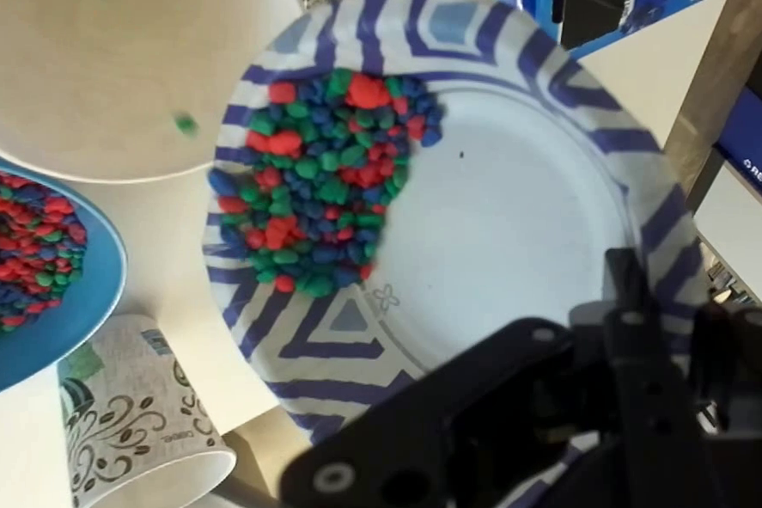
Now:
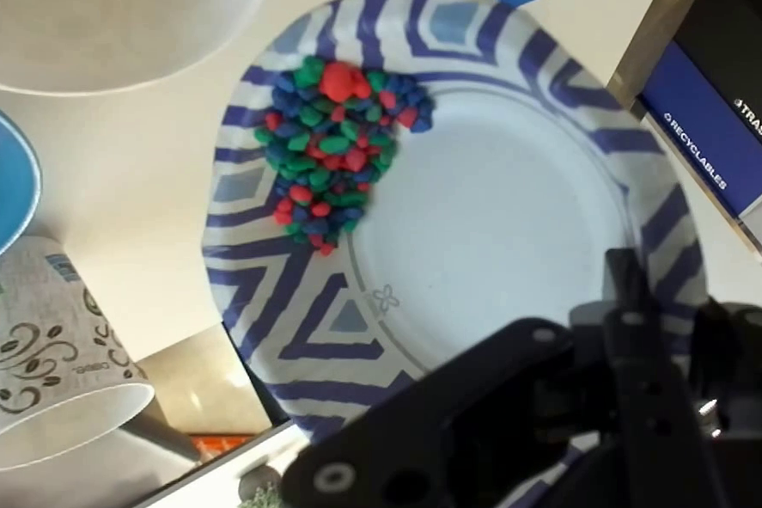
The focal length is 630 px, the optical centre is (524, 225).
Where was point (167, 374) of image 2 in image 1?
[268, 444]
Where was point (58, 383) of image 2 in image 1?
[148, 452]
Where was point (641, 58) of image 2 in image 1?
[713, 106]
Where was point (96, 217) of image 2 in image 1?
[185, 293]
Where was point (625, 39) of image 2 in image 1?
[682, 88]
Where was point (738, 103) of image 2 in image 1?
out of view
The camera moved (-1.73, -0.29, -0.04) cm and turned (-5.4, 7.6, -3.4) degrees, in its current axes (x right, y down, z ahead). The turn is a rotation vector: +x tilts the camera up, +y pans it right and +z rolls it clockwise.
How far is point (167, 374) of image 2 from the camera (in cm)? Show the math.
Same point in image 1: (268, 444)
Lens distortion: small
Corrected for the turn = (268, 444) rotated by (5.4, -7.6, 3.4) degrees = (162, 373)
Disparity in x = 162 - 167 = -5 px, too small to triangulate
Estimated depth: about 231.4 cm
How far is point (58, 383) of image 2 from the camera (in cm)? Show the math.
Same point in image 1: (148, 452)
Lens distortion: small
Corrected for the turn = (148, 452) rotated by (5.4, -7.6, 3.4) degrees = (25, 379)
Disparity in x = 25 - 58 = -33 px
Pixels from centre = 25 - 524 = -499 px
Depth = (focal length * move right - pixels from centre * move ahead) / disparity = (630 * (-1.73) - (-499) * (-0.04)) / (-33) = (-1089.9 - 19.96) / (-33) = -1109.86 / (-33) = 33.6 cm
